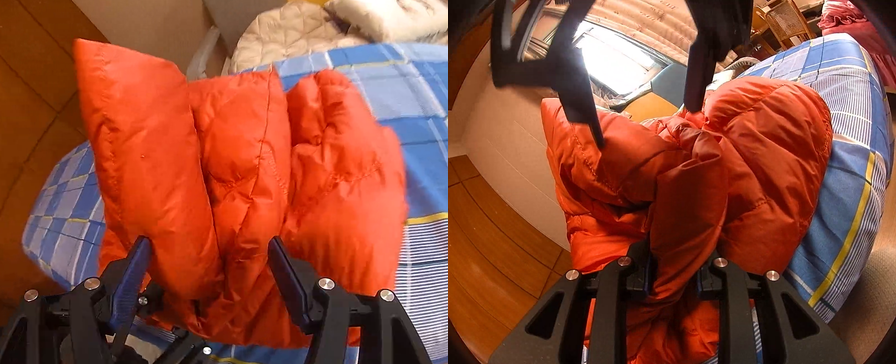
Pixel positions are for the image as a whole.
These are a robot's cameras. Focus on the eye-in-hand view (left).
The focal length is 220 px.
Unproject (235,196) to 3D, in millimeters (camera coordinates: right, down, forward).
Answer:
(7, 9, 138)

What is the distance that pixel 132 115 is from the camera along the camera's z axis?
10.6 centimetres

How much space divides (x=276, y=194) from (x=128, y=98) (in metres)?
0.103

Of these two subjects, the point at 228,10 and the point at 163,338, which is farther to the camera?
the point at 228,10

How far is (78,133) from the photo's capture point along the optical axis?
1.149 meters

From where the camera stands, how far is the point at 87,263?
0.364 meters

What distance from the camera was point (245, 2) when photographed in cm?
75.7

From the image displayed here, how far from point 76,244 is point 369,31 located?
3.232ft

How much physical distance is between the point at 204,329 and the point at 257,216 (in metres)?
0.092

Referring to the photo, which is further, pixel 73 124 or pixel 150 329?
pixel 73 124

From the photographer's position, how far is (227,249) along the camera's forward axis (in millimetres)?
134

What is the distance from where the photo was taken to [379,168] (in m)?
0.130

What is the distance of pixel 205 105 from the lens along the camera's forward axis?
162mm

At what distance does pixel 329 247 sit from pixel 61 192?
0.846m

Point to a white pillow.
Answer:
[394, 11]

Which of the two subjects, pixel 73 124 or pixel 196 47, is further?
pixel 196 47

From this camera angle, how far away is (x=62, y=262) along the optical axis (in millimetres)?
411

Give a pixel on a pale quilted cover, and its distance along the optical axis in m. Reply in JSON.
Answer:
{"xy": [288, 29], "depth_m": 0.666}

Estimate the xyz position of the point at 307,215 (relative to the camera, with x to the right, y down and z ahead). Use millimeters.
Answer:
(57, 22, 142)
